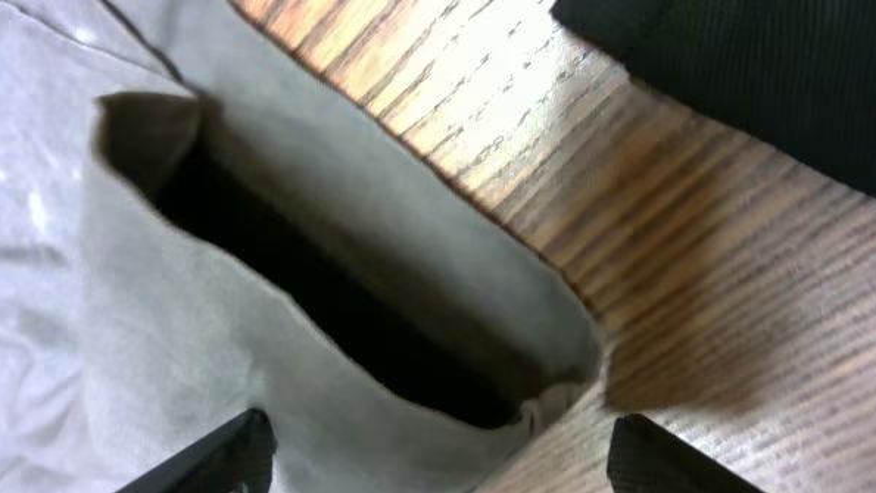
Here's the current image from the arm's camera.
To point the jaws dead-on at the grey garment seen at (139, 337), how much should they move horizontally and vertically in the tool frame? In inches, please. Round it. Format: JSON Count right and up as positive.
Answer: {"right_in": -3, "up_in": 0}
